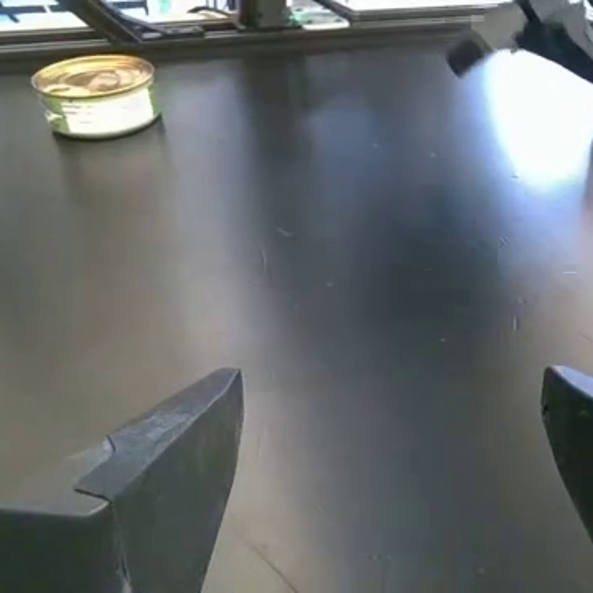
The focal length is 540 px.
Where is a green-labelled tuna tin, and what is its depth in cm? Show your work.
Position in the image: (96, 88)
Edge pixels: (43, 104), (152, 90)
Span in pixels = √((152 − 43)² + (104 − 90)²) = 110 px
Real span ≈ 7.6 cm
Distance = focal length × real span / span in pixels = 540 × 7.6 / 110 = 37.3 cm
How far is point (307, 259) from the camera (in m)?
0.292
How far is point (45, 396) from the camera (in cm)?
22.0
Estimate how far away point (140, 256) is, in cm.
29.2
